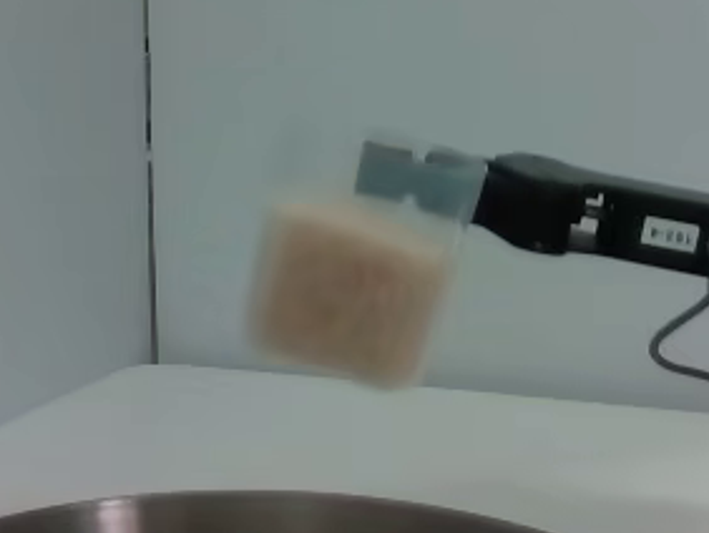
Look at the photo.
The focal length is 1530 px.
The range from the camera to the spot at pixel 209,46 is 99.2 cm.
The depth of the spot at pixel 458,134 is 93.8 cm.
The additional distance from the camera to the spot at pixel 184,56, beyond the spot at pixel 214,496, is 56.4 cm.
The straight-line distance between the spot at pixel 214,496 and the spot at pixel 159,21 is 61.6 cm.
The distance from the camera to the spot at pixel 265,204 is 99.4 cm.
Relative to the camera, the spot at pixel 227,348 sits at a depth of 101.7 cm.
